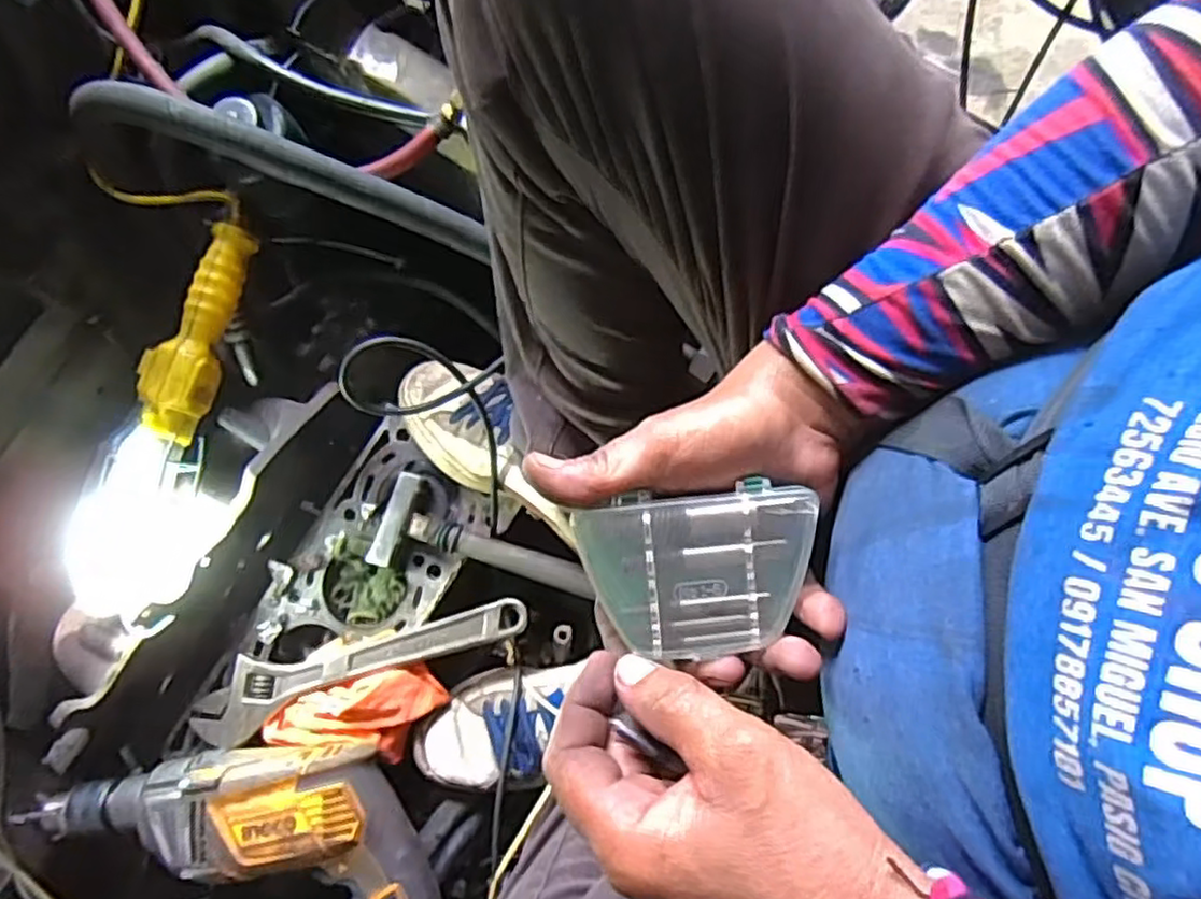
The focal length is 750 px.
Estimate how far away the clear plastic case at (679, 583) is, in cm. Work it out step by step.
Opposite edges: (569, 521), (818, 521)
True size ≈ 10.6 cm
Size in the image = 818 − 569 = 249 px
Depth = focal length × true size / size in the image = 750 × 10.6 / 249 = 31.9 cm
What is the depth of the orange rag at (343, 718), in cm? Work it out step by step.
Opposite edges: (264, 743), (445, 688)
True size ≈ 15.5 cm
Size in the image = √((445 − 264)² + (743 − 688)²) = 189 px
Depth = focal length × true size / size in the image = 750 × 15.5 / 189 = 61.5 cm
